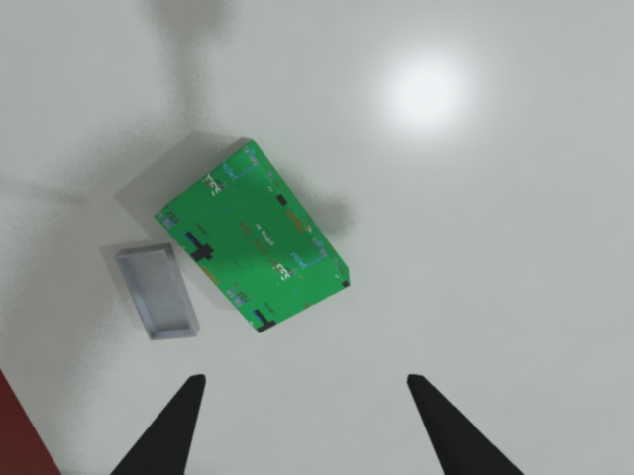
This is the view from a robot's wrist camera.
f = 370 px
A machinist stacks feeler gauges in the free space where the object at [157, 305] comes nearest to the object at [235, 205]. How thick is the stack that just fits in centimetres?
1.9
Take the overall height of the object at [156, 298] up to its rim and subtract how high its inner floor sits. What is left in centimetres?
0.8
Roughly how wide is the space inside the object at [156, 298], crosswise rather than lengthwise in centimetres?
3.3
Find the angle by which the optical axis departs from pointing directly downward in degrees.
25
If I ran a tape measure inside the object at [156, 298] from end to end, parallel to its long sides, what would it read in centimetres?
7.0
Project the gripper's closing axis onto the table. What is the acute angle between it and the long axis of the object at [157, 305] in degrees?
78
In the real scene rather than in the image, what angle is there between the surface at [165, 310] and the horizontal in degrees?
0
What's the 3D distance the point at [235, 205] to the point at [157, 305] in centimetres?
11.6
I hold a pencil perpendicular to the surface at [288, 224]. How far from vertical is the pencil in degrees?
0
